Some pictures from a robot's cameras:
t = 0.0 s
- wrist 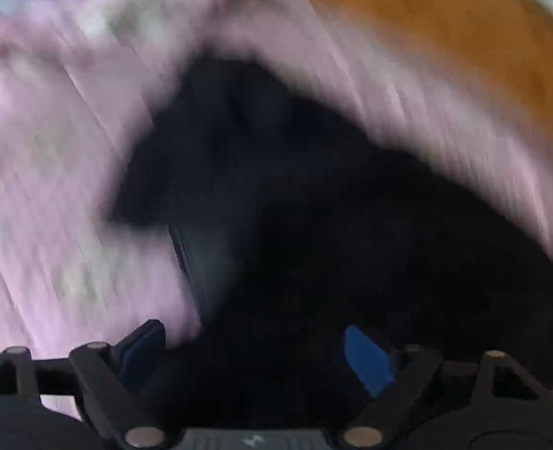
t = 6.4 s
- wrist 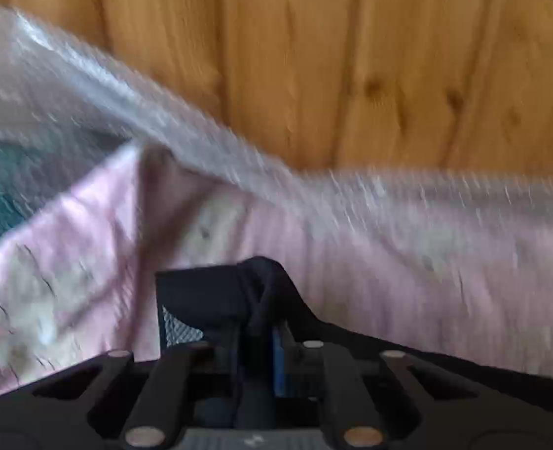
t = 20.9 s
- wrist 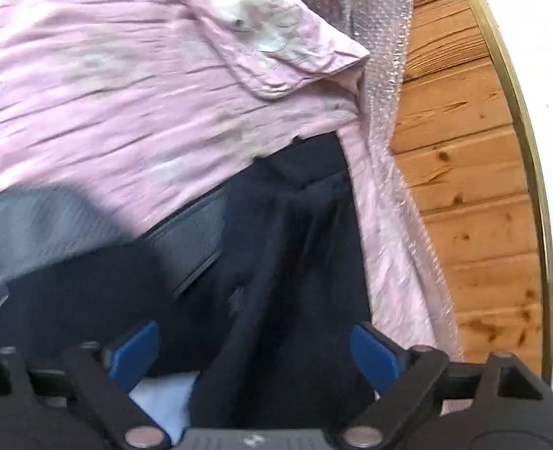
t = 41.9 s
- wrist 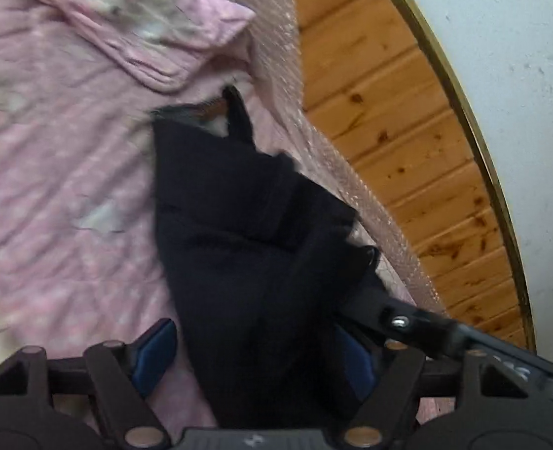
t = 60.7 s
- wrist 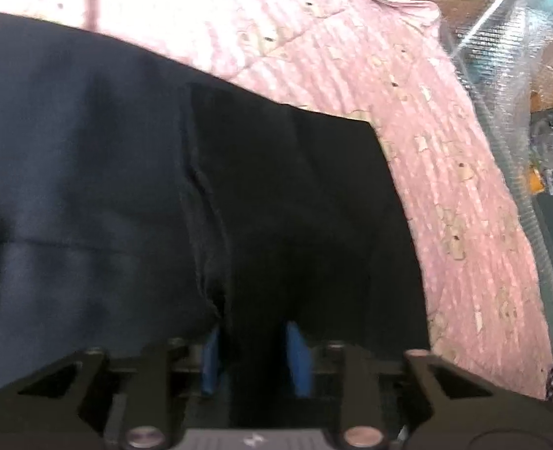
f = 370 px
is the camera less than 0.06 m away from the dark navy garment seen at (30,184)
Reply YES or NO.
NO

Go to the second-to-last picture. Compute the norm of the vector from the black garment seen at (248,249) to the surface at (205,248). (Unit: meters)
Best guess: 0.020 m.

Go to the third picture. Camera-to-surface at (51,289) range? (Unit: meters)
Maybe 0.171 m.

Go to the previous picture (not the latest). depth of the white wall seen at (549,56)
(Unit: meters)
It's roughly 0.364 m from the lens.

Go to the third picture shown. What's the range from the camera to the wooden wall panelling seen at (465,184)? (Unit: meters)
About 0.449 m from the camera.

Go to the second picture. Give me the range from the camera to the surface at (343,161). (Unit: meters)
It's roughly 0.307 m from the lens.

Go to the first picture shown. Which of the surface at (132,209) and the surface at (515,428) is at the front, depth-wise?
Should be the surface at (515,428).

